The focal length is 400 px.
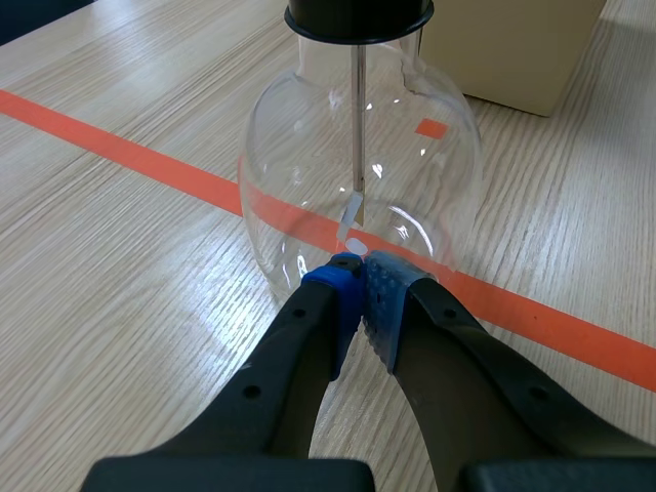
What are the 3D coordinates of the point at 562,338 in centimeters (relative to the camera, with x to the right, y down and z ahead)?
(9.9, 3.6, 17.1)

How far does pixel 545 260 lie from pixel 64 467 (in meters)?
0.224

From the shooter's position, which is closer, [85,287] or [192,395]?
[192,395]

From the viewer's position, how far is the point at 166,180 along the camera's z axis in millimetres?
241

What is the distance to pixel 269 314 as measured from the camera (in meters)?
0.184

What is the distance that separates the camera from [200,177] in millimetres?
241

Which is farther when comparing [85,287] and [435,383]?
[85,287]

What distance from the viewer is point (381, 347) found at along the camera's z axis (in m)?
0.133

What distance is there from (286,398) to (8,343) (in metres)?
0.173

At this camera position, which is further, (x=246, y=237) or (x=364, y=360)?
(x=246, y=237)

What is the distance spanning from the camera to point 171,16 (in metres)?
0.386

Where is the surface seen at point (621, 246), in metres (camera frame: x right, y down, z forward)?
(0.146, -0.004, 0.200)

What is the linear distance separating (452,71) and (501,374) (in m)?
0.251

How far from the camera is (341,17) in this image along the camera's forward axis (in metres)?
0.096

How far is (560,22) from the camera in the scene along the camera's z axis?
0.737 feet

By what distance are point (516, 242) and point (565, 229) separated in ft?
0.095

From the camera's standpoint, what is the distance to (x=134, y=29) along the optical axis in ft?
1.219

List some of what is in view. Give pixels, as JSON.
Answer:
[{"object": "thin rod", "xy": [358, 134]}]
